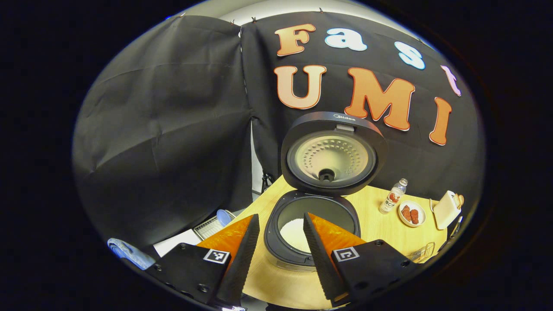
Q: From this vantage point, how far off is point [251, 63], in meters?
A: 0.810 m
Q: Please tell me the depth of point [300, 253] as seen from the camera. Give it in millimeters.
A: 213 mm
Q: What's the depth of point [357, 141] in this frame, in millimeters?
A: 232 mm
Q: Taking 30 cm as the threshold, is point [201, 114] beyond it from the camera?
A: Yes
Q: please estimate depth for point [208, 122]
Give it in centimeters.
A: 68.0 cm
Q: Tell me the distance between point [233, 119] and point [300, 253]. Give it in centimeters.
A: 88.8 cm
